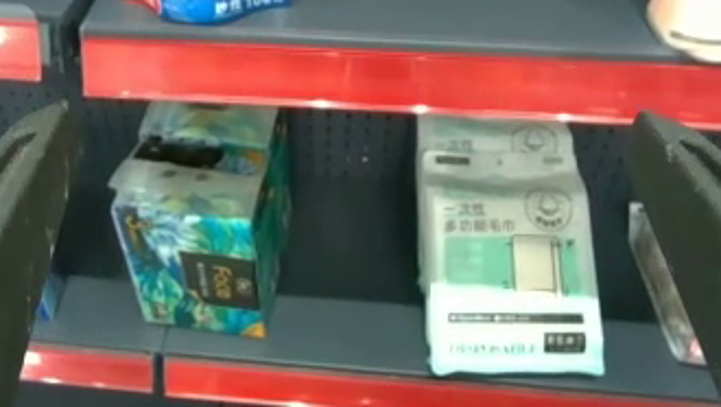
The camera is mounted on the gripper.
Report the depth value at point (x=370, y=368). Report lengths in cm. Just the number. 71.6
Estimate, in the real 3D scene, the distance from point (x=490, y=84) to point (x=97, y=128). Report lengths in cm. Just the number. 56.5
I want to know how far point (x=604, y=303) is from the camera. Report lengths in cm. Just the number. 81.1
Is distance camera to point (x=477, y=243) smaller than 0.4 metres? no
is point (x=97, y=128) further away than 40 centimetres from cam yes
